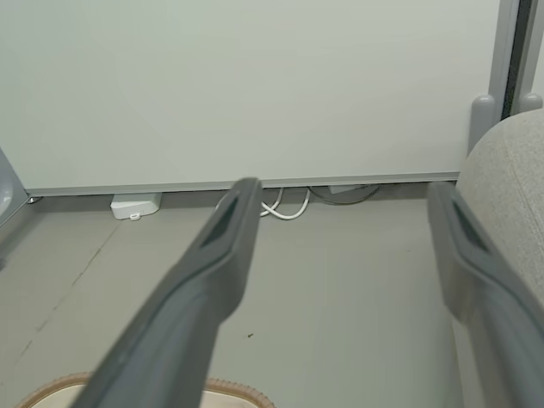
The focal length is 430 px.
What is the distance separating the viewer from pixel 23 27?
73.7cm

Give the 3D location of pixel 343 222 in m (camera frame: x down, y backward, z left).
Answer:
(0.037, -0.835, -0.141)

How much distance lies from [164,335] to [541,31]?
72.7 cm

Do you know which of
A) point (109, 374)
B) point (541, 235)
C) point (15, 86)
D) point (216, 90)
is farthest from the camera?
point (15, 86)

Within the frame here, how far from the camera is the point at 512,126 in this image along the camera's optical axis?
40.7 cm

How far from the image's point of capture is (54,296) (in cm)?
81.9

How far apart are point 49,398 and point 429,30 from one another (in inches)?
26.69

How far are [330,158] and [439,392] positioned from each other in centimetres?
43.6

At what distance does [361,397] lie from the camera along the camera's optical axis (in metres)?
0.562

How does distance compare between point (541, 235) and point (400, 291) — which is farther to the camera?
point (400, 291)

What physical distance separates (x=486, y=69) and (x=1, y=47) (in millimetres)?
823

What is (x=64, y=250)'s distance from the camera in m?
0.919

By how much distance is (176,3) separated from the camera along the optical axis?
2.174 ft

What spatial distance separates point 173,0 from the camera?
0.660 metres

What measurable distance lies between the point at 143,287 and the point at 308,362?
339 mm

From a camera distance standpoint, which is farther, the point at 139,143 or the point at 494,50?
the point at 139,143

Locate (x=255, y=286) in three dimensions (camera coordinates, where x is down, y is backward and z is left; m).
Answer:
(0.140, -0.747, 0.027)

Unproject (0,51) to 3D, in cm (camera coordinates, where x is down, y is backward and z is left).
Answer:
(-26.3, -77.5, 46.2)

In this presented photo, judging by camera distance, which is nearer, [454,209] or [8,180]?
[454,209]

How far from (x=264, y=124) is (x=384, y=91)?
8.88 inches

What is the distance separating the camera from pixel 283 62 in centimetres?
69.1

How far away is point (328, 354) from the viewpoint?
2.039 ft

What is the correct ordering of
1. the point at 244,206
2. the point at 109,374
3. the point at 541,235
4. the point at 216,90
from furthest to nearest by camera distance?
the point at 216,90
the point at 541,235
the point at 244,206
the point at 109,374
